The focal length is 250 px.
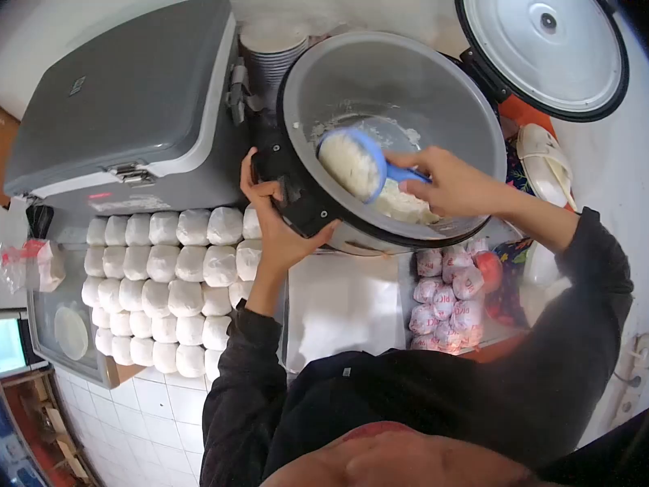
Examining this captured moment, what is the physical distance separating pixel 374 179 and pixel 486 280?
1.475 ft

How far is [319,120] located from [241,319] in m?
0.431

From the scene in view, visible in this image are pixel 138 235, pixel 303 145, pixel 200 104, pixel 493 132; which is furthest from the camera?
pixel 138 235

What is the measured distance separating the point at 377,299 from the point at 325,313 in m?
0.125

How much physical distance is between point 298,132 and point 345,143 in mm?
65

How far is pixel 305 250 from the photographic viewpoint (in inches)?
12.20

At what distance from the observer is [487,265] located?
504 mm

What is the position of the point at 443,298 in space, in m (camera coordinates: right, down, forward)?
(0.275, 0.127, 0.523)

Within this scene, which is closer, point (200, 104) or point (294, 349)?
point (200, 104)

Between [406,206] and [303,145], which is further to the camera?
[406,206]

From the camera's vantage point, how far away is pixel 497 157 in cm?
32.4

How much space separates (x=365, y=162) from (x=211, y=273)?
370mm

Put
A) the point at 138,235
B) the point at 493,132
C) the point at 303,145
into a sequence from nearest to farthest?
the point at 303,145, the point at 493,132, the point at 138,235

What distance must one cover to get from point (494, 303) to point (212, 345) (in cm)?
71.9

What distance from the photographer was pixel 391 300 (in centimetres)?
56.1

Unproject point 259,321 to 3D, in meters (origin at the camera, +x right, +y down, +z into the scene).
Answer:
(-0.091, 0.112, 0.338)

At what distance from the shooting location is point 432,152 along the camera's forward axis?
235mm

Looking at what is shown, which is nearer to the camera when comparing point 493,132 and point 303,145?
point 303,145

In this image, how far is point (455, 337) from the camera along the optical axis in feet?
1.650

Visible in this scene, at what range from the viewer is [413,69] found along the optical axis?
0.384m

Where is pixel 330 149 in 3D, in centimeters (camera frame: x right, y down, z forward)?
(0.8, -10.8, 27.4)

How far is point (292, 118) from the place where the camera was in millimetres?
279

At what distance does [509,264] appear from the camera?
50.7 centimetres
